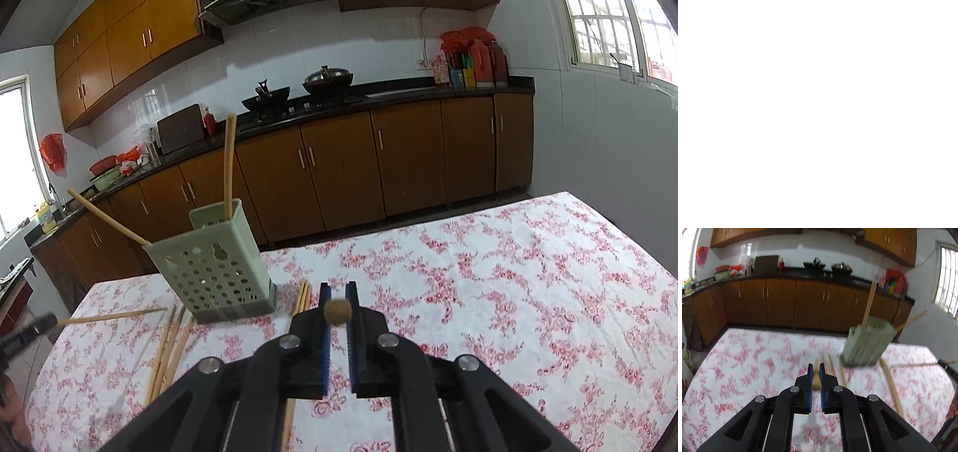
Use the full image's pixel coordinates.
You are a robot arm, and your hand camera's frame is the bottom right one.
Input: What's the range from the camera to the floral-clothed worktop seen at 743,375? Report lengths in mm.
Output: 238
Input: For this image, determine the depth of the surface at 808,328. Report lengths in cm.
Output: 158.1
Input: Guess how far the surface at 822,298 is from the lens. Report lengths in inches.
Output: 52.5
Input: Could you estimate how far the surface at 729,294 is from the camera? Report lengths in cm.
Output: 111.2
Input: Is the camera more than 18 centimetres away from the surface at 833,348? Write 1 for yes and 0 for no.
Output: 1
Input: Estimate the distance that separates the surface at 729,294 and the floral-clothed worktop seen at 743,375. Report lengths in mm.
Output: 1553
